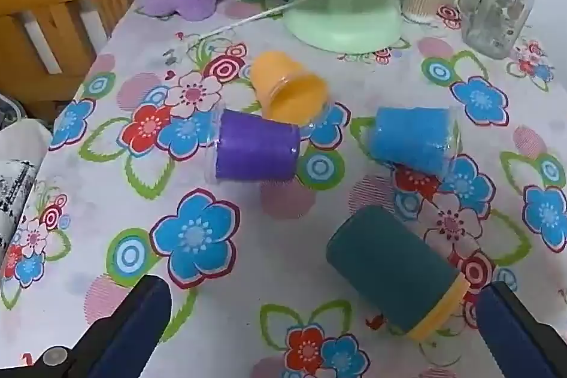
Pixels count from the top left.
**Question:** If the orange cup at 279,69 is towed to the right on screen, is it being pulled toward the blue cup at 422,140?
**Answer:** yes

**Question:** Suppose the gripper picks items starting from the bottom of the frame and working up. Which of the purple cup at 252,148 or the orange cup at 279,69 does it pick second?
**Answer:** the orange cup

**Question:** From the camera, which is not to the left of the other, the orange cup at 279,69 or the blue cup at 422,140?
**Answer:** the blue cup

